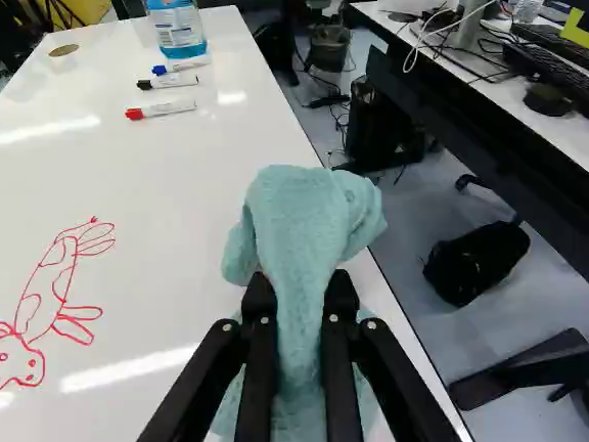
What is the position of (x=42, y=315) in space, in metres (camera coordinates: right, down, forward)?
(-0.254, 0.095, 0.241)

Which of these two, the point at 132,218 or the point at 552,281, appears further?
the point at 552,281

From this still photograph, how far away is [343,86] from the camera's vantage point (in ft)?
6.623

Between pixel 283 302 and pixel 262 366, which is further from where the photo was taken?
pixel 283 302

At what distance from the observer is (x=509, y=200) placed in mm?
522

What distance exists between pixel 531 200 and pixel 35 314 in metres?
0.781

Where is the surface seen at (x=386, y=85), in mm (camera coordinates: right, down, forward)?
(306, -454, 813)

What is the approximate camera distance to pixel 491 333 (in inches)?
36.63

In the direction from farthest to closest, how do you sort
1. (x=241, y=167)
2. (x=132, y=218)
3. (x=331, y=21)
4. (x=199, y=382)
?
(x=331, y=21), (x=241, y=167), (x=132, y=218), (x=199, y=382)

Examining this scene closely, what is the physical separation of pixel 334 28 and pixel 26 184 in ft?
7.058

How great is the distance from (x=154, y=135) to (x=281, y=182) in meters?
0.366

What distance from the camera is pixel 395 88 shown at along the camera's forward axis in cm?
77.0

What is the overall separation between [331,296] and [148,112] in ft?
1.569

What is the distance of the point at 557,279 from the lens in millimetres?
1051

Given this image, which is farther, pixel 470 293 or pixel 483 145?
pixel 470 293

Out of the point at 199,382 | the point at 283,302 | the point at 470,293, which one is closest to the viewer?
the point at 199,382

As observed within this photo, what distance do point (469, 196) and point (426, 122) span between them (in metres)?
0.901

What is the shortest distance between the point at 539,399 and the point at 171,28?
1550 mm

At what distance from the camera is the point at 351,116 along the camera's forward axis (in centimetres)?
136.4

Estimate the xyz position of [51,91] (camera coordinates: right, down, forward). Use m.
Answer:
(-0.518, -0.276, 0.510)

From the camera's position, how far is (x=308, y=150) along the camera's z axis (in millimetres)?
385

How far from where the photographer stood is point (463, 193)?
1353 mm

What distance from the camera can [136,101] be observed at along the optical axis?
477 mm
